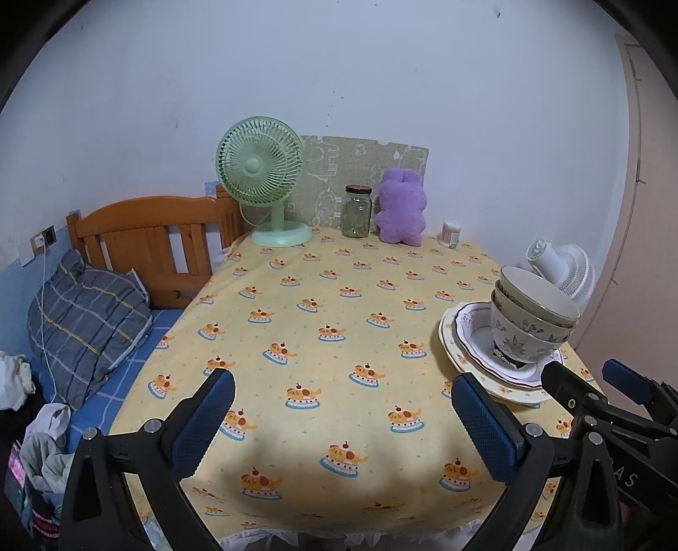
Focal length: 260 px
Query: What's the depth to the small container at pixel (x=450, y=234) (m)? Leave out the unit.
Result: 0.701
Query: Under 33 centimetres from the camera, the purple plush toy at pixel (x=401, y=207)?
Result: no
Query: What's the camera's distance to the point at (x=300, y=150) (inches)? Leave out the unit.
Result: 19.2
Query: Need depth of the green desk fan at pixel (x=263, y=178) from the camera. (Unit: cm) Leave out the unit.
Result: 50.6
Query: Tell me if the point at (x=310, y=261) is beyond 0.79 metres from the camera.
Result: no
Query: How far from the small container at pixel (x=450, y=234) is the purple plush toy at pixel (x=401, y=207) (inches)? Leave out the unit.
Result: 6.8
